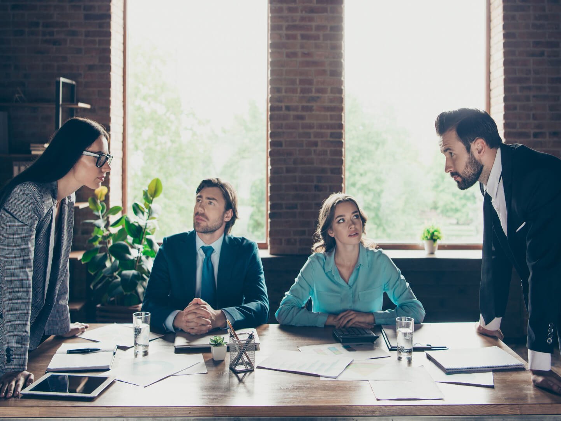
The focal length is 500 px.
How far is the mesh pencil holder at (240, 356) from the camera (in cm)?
166.7
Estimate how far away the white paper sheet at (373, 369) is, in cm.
166.2
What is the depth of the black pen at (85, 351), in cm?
182.3
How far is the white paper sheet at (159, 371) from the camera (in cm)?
168.5
